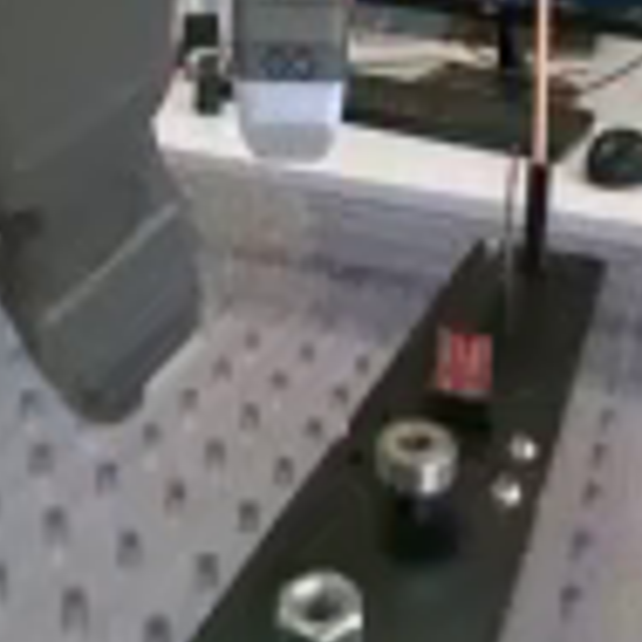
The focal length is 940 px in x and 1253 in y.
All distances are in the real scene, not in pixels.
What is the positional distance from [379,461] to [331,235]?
23.5cm

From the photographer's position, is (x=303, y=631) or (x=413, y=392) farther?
(x=413, y=392)

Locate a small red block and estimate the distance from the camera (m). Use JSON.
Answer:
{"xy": [461, 365], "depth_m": 0.324}

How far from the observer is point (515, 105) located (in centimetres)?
103.9

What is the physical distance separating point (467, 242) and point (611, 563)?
0.782 ft

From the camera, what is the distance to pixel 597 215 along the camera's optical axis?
2.584 ft

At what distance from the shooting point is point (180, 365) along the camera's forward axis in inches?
14.73

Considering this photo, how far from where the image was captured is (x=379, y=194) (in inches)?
33.39

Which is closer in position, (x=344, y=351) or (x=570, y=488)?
(x=570, y=488)

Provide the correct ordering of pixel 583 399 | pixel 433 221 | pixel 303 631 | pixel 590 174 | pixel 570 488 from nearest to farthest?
pixel 303 631
pixel 570 488
pixel 583 399
pixel 433 221
pixel 590 174

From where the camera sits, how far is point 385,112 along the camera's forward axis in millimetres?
1013

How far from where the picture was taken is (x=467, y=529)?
271 mm

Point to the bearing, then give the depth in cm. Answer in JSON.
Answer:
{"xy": [420, 461], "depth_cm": 26.9}

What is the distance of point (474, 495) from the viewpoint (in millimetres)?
287

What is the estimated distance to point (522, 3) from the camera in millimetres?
1110

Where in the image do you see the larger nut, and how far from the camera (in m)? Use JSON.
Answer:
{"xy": [324, 618], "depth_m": 0.221}

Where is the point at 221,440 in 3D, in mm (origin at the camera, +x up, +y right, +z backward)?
(-29, -32, -328)

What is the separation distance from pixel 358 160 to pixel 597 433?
0.590 metres

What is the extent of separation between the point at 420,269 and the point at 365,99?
0.613m

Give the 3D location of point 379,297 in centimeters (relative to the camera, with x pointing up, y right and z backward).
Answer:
(0.9, 2.7, -43.6)
